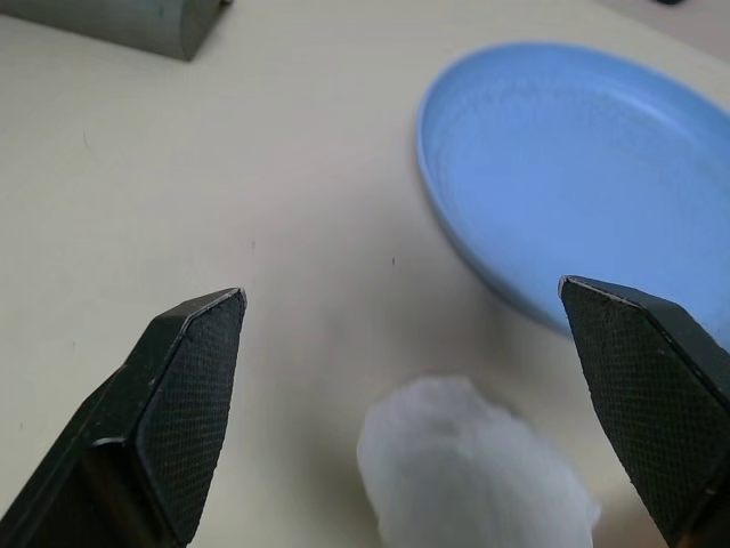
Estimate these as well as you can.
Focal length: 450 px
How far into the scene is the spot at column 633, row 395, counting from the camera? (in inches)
Looks like 3.0 inches.
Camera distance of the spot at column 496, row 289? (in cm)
The spot at column 496, row 289 sits about 18.7 centimetres away.
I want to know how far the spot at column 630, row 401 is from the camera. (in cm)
Depth: 7.7 centimetres.
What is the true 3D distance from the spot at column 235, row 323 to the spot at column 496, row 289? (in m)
Around 0.124 metres.
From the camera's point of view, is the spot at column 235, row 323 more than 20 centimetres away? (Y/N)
N
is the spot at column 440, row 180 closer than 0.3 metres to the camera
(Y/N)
Y
